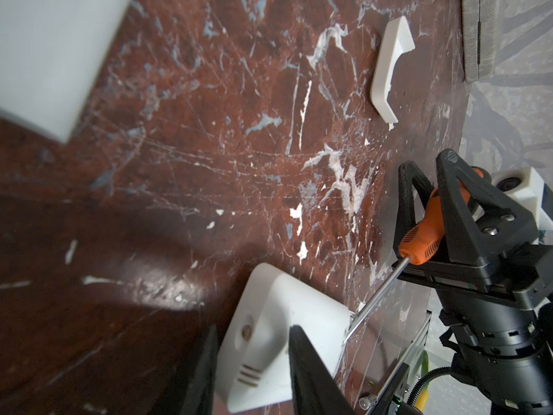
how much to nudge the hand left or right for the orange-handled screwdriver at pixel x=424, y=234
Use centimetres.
right: 15.0 cm

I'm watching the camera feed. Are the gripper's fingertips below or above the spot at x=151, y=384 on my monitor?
above

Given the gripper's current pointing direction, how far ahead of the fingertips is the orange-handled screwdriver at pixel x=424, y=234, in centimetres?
10.4 cm

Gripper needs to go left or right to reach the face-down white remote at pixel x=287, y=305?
right

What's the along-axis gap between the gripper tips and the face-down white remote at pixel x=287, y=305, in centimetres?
0.9 cm

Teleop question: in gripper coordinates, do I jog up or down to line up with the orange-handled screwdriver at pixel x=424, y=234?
down

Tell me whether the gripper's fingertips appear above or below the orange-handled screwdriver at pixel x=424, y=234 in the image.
below

